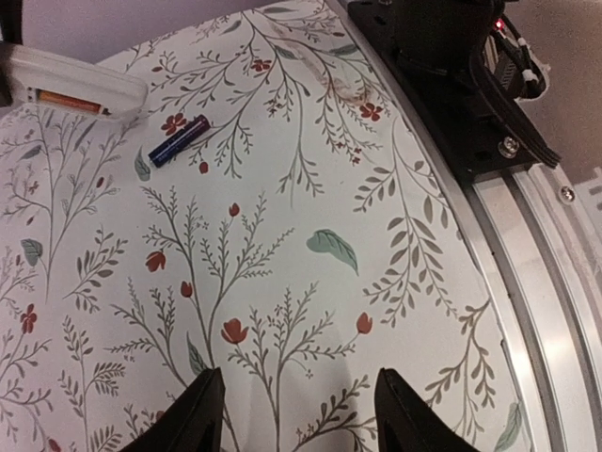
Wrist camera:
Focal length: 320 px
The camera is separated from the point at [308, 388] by 12.1 cm.
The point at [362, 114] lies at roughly 18.4 cm from the camera.
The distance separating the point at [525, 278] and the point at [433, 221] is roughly 5.6 cm.
